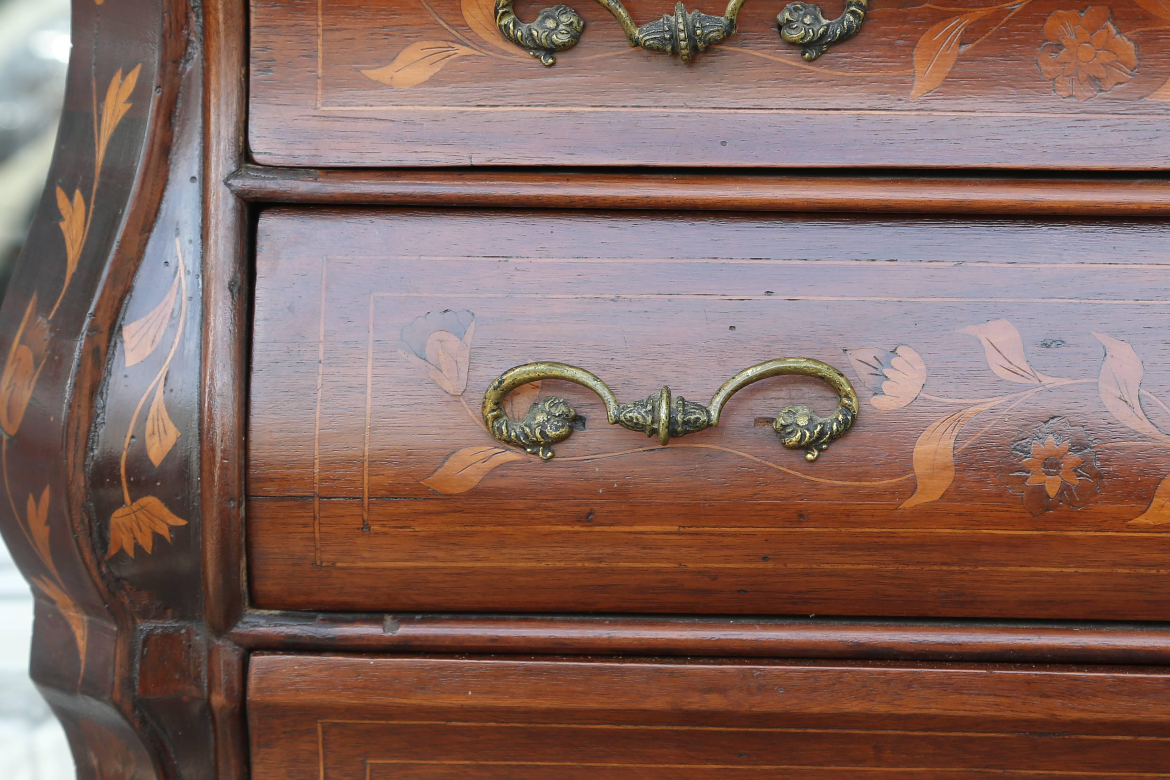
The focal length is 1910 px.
**How far does the swan-neck brass pull at pixel x=665, y=406 extend at its longest?
A. 6.7 cm
B. 13.0 cm**
B

**I'd like the distance from the camera to the swan-neck brass pull at pixel x=665, y=406.
A. 171.3 cm
B. 105.9 cm
C. 65.5 cm
D. 277.1 cm**
C

